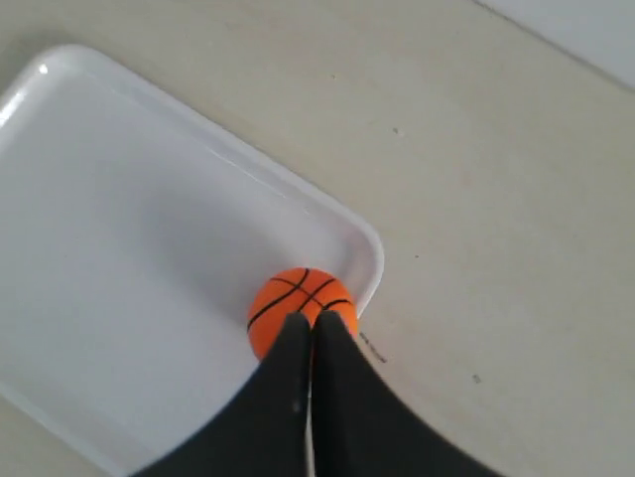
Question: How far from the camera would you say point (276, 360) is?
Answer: 0.091 m

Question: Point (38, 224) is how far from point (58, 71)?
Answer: 0.102 m

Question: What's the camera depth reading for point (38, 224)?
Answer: 0.305 m

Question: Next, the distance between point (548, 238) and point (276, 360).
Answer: 0.268 m

